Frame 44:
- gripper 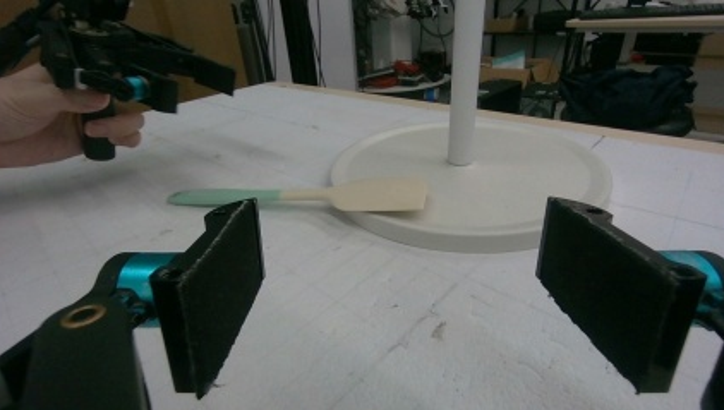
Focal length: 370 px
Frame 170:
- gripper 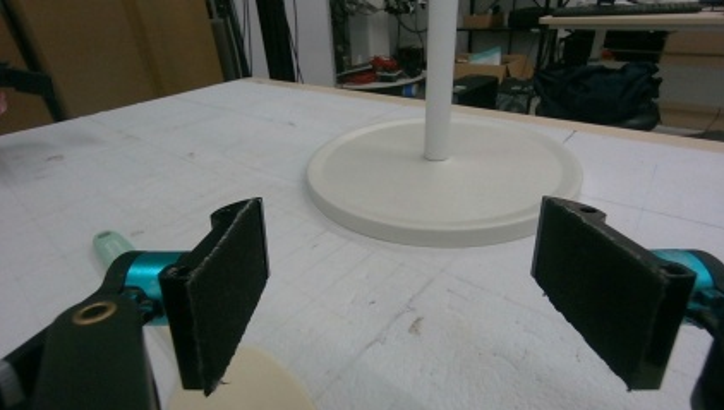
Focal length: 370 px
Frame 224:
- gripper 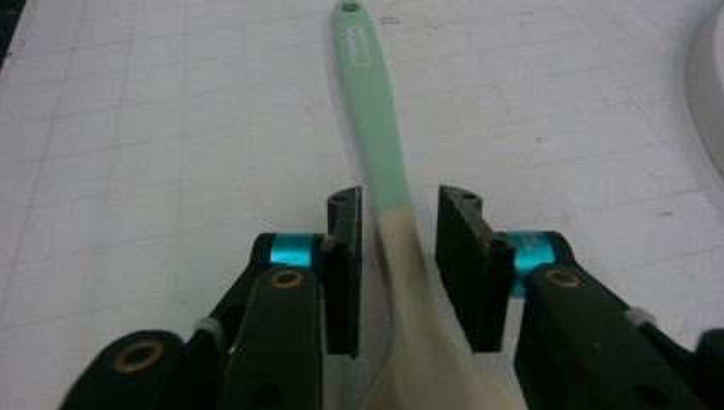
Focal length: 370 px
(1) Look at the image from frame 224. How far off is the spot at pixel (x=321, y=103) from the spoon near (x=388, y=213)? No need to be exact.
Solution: 53 mm.
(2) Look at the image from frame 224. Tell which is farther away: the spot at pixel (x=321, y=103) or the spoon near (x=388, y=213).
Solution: The spot at pixel (x=321, y=103).
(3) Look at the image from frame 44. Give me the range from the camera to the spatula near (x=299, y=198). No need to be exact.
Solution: 267 mm.
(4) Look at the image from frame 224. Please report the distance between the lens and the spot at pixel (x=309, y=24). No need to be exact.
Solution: 163 mm.
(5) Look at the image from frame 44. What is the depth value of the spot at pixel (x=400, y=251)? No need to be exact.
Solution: 216 mm.
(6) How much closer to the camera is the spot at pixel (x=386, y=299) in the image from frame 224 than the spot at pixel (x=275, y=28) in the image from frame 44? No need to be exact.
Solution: 1719 mm.
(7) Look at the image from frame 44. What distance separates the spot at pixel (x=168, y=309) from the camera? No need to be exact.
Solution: 64 mm.
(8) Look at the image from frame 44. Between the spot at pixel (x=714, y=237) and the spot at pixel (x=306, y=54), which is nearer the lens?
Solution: The spot at pixel (x=714, y=237).
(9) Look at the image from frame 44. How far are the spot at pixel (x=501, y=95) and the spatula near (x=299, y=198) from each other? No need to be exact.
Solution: 1609 mm.
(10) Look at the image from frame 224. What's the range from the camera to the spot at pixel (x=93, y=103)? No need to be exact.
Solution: 142 mm.
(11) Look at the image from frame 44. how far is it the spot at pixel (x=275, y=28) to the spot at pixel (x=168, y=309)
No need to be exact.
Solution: 2009 mm.
